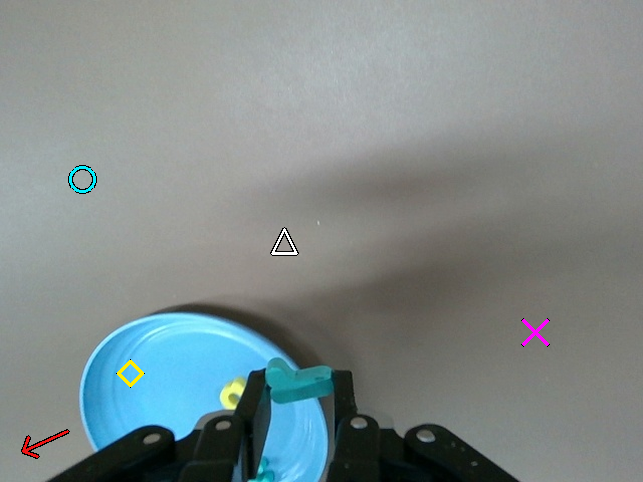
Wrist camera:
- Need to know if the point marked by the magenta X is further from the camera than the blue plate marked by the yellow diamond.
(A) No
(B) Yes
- A
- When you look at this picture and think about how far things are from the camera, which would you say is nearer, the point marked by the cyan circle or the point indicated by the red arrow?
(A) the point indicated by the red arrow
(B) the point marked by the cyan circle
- B
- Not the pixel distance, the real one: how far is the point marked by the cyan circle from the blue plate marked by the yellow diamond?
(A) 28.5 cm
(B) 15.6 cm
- B
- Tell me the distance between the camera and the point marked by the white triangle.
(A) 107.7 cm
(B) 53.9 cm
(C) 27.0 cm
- C
